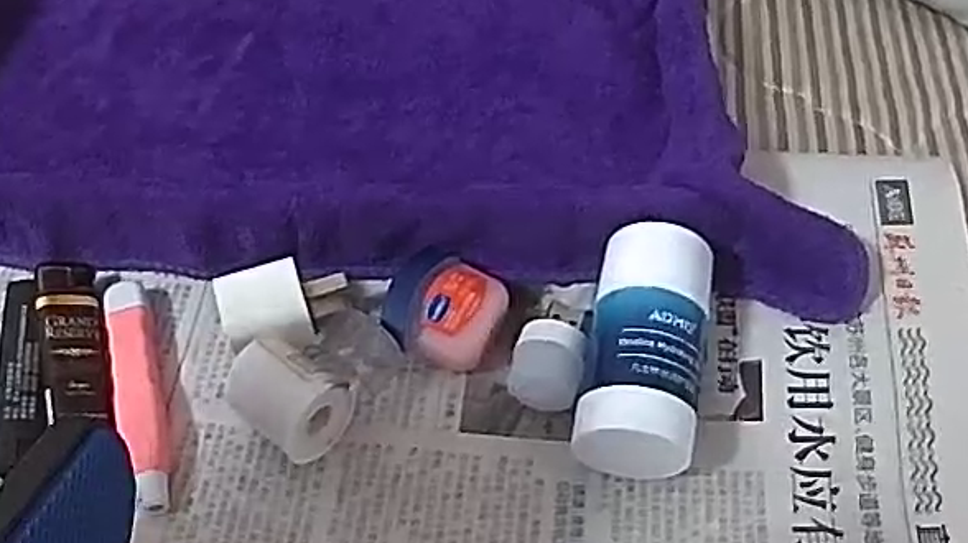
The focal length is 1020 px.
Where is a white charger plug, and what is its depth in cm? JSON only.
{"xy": [270, 298], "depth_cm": 31.0}
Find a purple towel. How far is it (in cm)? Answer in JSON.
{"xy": [315, 53], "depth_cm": 41.8}
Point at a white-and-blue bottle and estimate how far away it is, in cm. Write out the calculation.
Position in the image: (644, 352)
Opposite edges: (625, 479), (669, 223)
Size in pixels = √((669 − 625)² + (479 − 223)²) = 260 px
Physical size ≈ 8.1 cm
Distance = focal length × physical size ÷ size in pixels = 1020 × 8.1 ÷ 260 = 31.8 cm
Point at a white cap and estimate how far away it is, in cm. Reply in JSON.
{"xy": [297, 392], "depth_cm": 28.6}
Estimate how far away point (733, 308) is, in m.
0.340
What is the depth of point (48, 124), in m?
0.389
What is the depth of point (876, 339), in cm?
32.7
